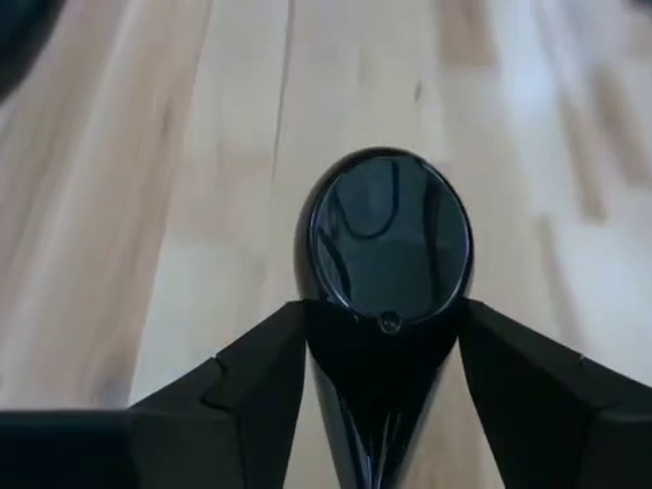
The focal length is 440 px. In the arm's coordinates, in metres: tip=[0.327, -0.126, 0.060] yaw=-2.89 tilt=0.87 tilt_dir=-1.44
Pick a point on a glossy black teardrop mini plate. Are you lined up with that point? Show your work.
Glossy black teardrop mini plate: pixel (386, 243)
Spot straight below the gripper: (385, 325)
Offset right in the picture ~ -0.002 m
Offset up in the picture ~ 0.016 m
Picture right, in the arm's axes = (cos(yaw), sin(yaw)) = (cos(-2.89), sin(-2.89)) = (-0.969, -0.249)
Picture up, in the arm's axes = (-sin(yaw), cos(yaw)) = (0.249, -0.969)
Move = offset right * picture right + offset up * picture up = -0.002 * (-0.969, -0.249) + 0.016 * (0.249, -0.969) = (0.006, -0.015) m
Target = tip + move = (0.327, -0.126) + (0.006, -0.015) = (0.333, -0.141) m
Distance to move = sqrt(0.006**2 + (-0.015)**2) = 0.016 m
Lined up (within 0.02 m)? 0.016 < 0.02, so yes
